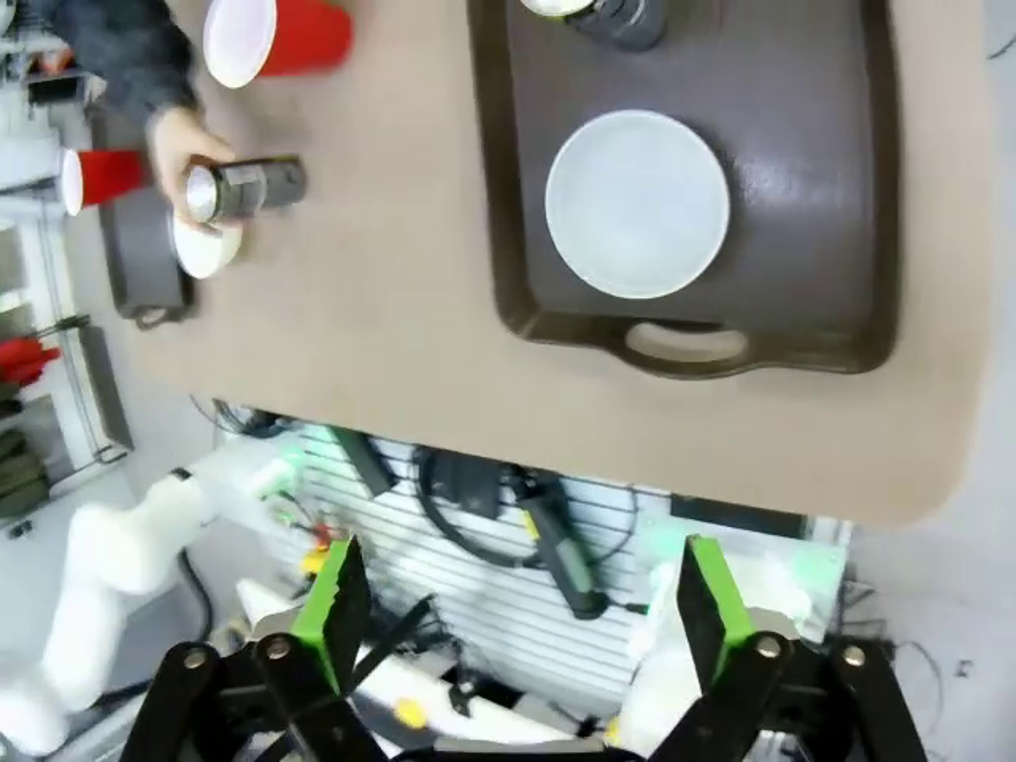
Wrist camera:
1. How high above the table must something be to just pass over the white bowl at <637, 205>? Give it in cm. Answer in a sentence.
It reaches 4.8 cm.
